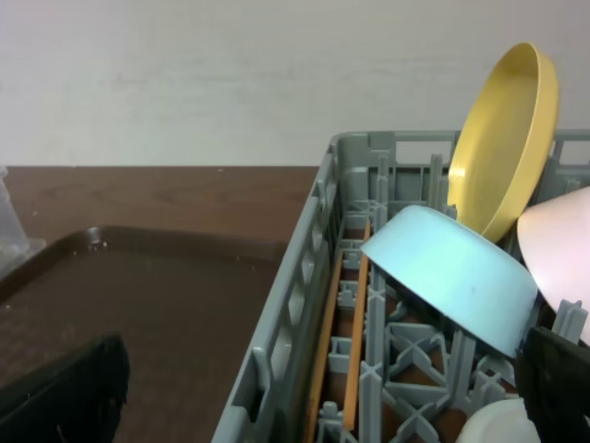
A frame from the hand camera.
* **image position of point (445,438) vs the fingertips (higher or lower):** lower
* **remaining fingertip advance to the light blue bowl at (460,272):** 11.7 centimeters
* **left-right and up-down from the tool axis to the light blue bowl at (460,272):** right 7.9 centimeters; down 4.7 centimeters
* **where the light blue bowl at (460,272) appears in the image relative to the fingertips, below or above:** above
